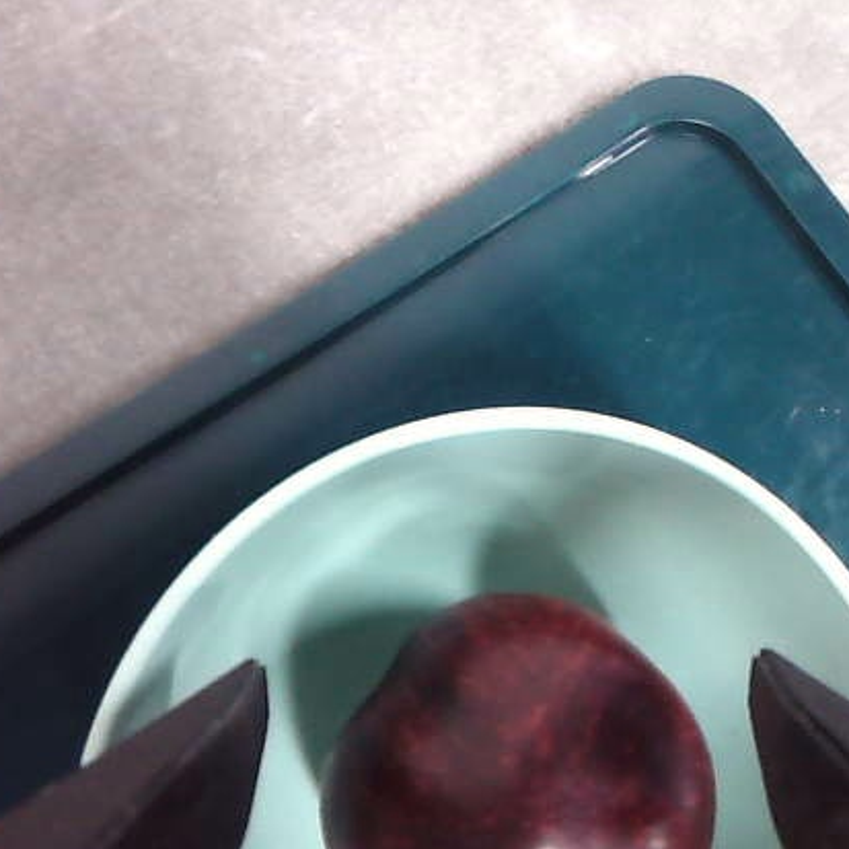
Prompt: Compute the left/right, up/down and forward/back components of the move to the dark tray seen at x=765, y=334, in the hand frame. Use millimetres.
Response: right by 57; up by 23; forward by 105

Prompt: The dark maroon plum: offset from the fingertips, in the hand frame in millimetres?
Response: left by 0; down by 12; back by 4

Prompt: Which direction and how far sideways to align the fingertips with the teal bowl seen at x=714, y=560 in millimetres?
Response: right by 34

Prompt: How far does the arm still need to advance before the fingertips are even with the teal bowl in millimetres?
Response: 40

